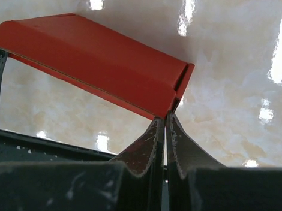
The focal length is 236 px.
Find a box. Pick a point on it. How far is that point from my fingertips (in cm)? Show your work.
Where the fingertips would meet: at (166, 117), depth ≈ 14.9 cm
Box: at (94, 63), depth ≈ 14.8 cm
Ahead = object depth - fingertip depth = 14.8 - 14.9 = -0.1 cm
Right of the fingertips ≈ -4.5 cm
Down from the fingertips ≈ -3.4 cm
Distance = sqrt(ahead^2 + right^2 + down^2) = sqrt((-0.1)^2 + (-4.5)^2 + (-3.4)^2) = 5.6 cm
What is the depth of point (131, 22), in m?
0.222
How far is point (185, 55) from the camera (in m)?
0.223
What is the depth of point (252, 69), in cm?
21.5
